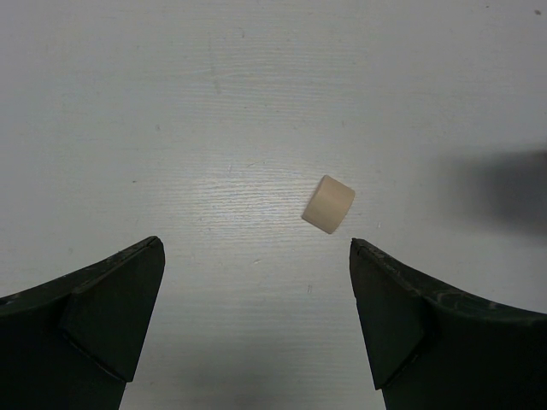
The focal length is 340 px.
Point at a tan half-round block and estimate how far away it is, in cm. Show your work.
Pixel: (327, 208)
Edges: (316, 226), (341, 183)
Size in pixels = √((341 - 316)² + (226 - 183)²) = 50 px
Actual size ≈ 4.2 cm
Depth = focal length · actual size / size in pixels = 340 · 4.2 / 50 = 28.6 cm
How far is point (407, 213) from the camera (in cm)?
29.9
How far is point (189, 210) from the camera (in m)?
0.284
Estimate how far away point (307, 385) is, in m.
0.266
